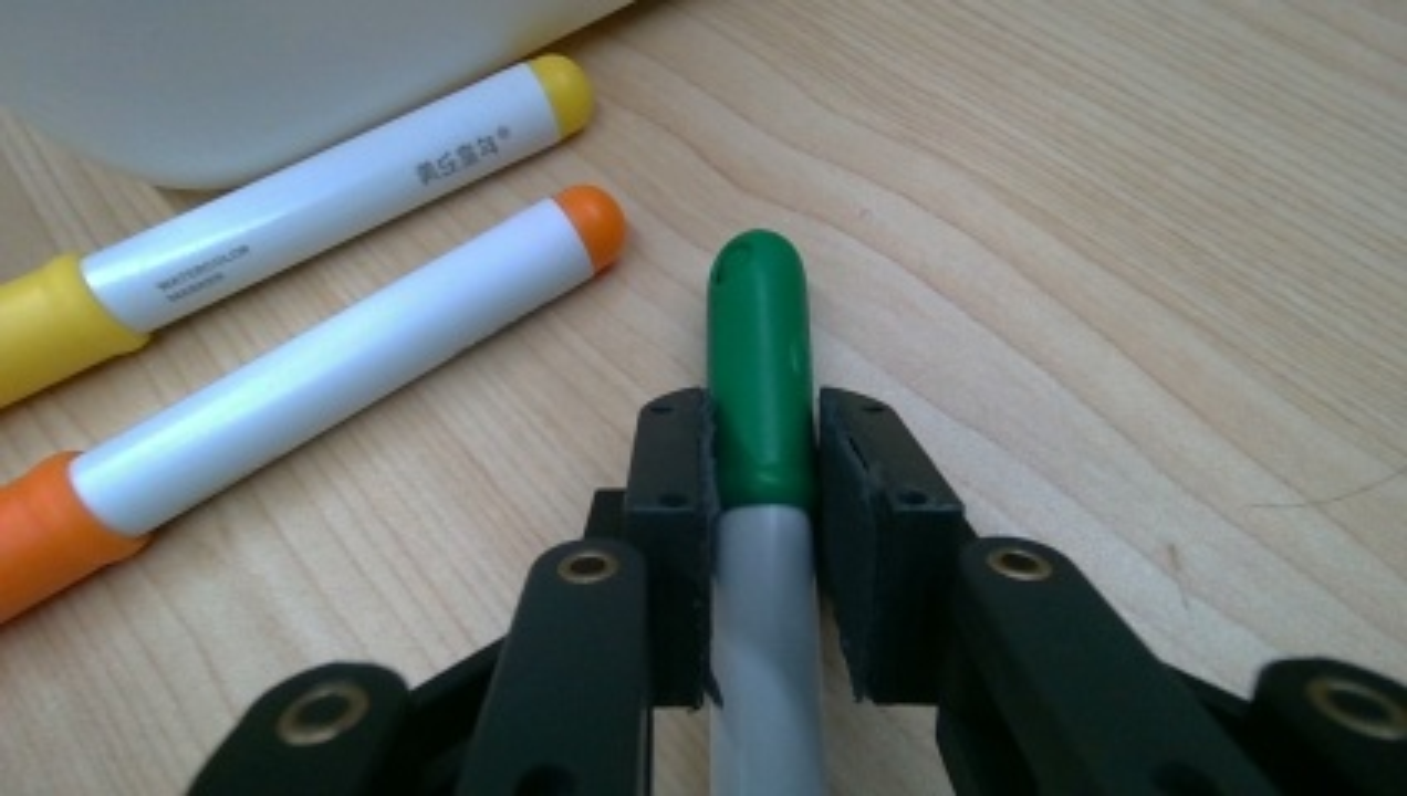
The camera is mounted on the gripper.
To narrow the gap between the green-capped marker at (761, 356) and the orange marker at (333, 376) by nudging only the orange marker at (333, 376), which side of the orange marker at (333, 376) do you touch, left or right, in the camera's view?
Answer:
left
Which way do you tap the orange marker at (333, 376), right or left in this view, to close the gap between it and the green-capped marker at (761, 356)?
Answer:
right
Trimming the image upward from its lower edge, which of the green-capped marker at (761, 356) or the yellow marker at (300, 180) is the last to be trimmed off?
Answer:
the yellow marker
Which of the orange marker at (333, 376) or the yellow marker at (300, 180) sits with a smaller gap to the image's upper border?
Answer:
the yellow marker
